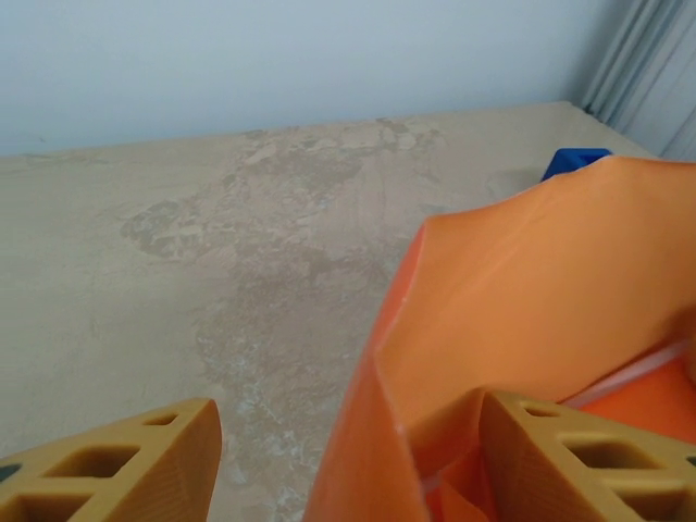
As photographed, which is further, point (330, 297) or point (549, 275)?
point (330, 297)

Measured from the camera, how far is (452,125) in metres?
0.567

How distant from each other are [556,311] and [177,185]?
0.382 m

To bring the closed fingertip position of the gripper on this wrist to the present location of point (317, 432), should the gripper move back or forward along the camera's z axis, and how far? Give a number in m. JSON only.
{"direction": "forward", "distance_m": 0.157}

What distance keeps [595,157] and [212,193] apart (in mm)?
368

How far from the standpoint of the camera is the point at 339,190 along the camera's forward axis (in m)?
0.430

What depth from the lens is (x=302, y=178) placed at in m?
0.439

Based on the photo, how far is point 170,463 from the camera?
7.0 centimetres

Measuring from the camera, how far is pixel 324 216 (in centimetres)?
39.8

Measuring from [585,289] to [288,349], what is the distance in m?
0.217

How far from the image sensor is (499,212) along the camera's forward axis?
0.093 meters

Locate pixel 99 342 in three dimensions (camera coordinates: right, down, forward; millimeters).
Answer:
(-161, 55, 278)

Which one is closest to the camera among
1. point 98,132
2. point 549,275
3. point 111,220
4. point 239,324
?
point 549,275

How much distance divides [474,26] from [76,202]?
546mm

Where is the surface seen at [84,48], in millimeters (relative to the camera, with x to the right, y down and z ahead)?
(-261, -211, 422)

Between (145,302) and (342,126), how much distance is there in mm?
331

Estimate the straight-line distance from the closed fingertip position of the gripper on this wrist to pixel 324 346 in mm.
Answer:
203

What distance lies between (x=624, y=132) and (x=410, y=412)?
78.3 centimetres

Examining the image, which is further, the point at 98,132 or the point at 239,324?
the point at 98,132

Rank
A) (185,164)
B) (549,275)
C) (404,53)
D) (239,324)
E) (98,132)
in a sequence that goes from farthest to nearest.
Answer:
(404,53)
(98,132)
(185,164)
(239,324)
(549,275)

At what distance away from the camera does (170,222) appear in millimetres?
370

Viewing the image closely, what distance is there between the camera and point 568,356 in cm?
10.8

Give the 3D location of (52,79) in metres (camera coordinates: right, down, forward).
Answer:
(-0.298, -0.182, 0.429)

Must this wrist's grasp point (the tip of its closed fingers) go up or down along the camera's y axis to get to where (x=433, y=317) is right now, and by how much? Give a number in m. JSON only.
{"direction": "up", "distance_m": 0.022}

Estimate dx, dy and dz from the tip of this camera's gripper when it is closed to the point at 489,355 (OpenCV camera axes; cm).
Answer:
(3.2, -1.3, 0.0)

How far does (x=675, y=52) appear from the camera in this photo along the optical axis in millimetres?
600

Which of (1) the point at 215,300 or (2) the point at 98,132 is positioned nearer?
(1) the point at 215,300
